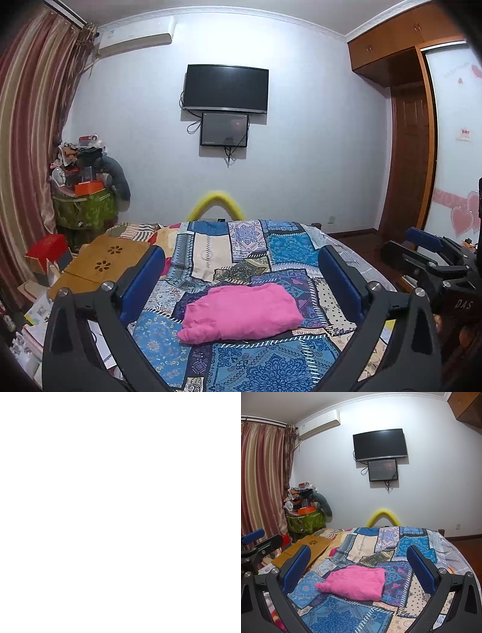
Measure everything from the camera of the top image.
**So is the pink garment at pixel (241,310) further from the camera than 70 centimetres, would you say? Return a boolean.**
False

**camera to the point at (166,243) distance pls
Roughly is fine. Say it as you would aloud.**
Seventy-seven centimetres.

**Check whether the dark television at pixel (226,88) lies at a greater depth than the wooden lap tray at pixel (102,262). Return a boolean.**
True

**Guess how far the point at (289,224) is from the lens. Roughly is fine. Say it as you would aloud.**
Ninety-eight centimetres.

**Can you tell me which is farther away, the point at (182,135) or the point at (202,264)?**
The point at (182,135).

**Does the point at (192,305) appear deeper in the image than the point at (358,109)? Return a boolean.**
False

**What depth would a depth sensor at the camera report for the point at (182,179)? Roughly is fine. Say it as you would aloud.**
One hundred sixty-two centimetres.

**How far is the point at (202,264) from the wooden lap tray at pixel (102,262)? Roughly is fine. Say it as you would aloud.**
Forty-five centimetres.

